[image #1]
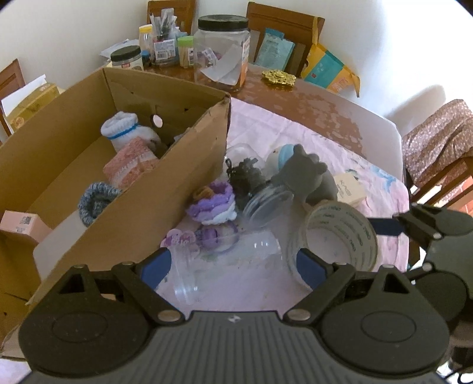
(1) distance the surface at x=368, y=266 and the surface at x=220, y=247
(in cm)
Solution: 14.3
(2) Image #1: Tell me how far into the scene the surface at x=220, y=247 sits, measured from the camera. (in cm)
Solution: 21.0
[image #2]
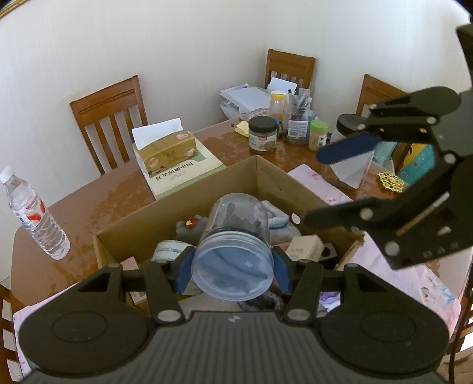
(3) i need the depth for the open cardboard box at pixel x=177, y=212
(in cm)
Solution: 32.9
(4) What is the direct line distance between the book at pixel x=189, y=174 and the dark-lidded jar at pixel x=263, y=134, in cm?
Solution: 19.6
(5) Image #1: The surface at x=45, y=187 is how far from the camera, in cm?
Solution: 23.6
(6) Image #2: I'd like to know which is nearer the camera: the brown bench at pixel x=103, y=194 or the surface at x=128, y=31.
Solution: brown bench at pixel x=103, y=194
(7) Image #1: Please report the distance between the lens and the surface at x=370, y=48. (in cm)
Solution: 66.4
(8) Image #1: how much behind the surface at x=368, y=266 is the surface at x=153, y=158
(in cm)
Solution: 5.3
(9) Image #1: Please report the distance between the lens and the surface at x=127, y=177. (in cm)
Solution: 20.8
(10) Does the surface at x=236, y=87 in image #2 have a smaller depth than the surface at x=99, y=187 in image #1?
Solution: nope
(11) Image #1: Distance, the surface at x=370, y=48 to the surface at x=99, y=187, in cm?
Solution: 110.4
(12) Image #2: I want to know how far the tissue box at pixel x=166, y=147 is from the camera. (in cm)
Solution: 45.8
